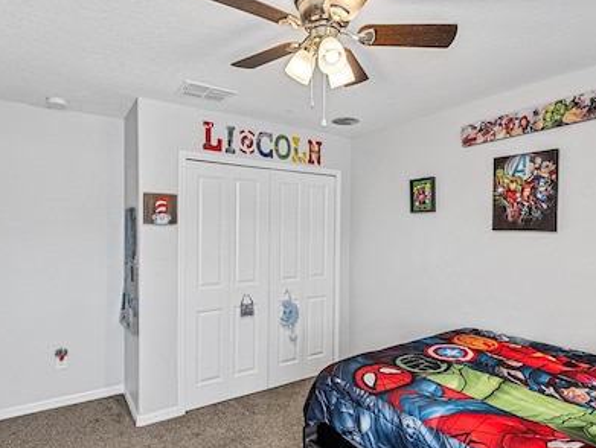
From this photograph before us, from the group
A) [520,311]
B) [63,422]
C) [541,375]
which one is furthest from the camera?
[63,422]

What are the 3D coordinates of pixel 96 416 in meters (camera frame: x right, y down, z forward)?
(-1.55, 1.52, 3.17)

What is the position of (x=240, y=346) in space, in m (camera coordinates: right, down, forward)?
(-0.49, 1.09, 3.51)

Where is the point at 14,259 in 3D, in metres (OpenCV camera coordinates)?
(-2.17, 0.29, 3.25)

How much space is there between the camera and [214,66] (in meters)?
2.48

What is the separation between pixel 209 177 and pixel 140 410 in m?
1.87

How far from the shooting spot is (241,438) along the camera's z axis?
2787mm

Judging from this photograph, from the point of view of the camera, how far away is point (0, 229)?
3207mm

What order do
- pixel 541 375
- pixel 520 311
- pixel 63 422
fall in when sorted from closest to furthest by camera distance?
pixel 541 375 < pixel 520 311 < pixel 63 422

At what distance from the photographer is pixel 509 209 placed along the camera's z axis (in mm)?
2668

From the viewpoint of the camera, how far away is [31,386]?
3.28 meters

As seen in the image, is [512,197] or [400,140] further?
[400,140]

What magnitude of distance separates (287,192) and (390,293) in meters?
1.35

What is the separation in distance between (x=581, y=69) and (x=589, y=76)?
69 millimetres

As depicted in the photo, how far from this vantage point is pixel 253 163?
3.56 m

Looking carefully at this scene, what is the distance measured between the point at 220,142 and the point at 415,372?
2393 millimetres

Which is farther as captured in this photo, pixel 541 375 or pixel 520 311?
pixel 520 311

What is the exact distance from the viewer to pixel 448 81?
2.58 meters

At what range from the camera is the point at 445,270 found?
10.3 feet

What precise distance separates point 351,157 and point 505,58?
6.74 ft

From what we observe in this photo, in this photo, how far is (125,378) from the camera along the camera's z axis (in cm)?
355

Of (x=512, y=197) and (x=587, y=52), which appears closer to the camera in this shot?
(x=587, y=52)

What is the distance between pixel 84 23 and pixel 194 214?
5.12ft
